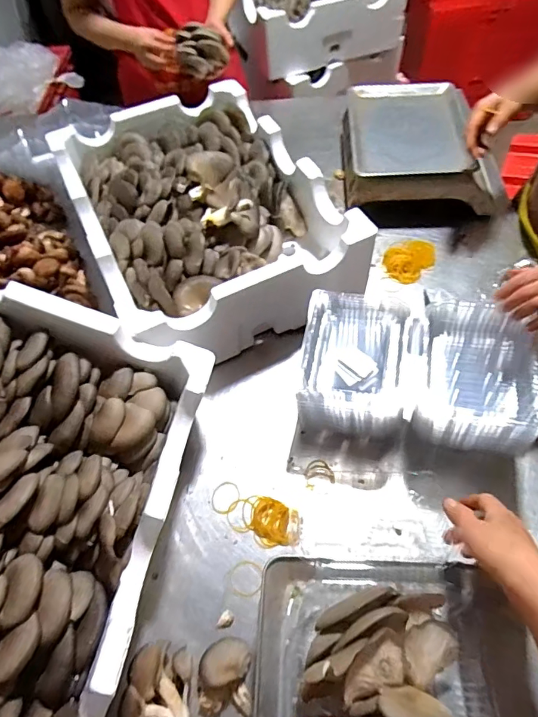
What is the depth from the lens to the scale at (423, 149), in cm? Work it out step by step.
Edges: (342, 167), (499, 167)
Physical span across the view ≈ 34.3 cm
Span in the image = 499 - 342 = 157 px
Focal length ≈ 470 px
Distance = focal length × physical span / span in the image = 470 × 34.3 / 157 = 102.7 cm
